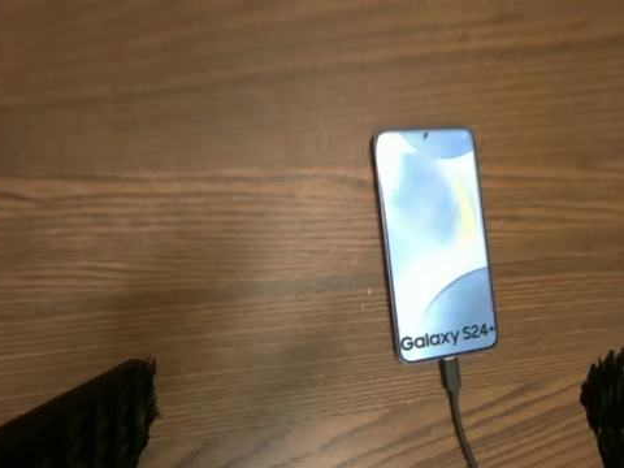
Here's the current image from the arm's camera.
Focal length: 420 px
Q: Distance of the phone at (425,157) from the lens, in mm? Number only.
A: 294
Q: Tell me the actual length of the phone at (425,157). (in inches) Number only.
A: 6.2
